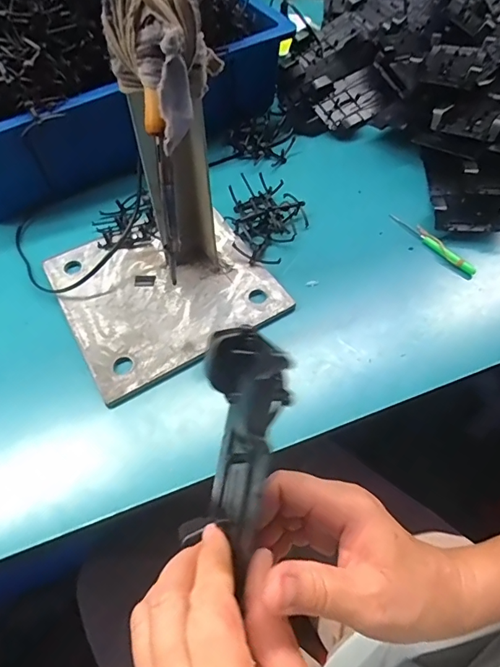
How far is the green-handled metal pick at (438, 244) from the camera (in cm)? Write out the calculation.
Opposite edges: (392, 215), (472, 277)
Real size ≈ 11.0 cm
Size in pixels = √((472 − 392)² + (277 − 215)²) = 101 px
Focal length ≈ 440 px
Distance = focal length × real size ÷ size in pixels = 440 × 11.0 ÷ 101 = 47.9 cm
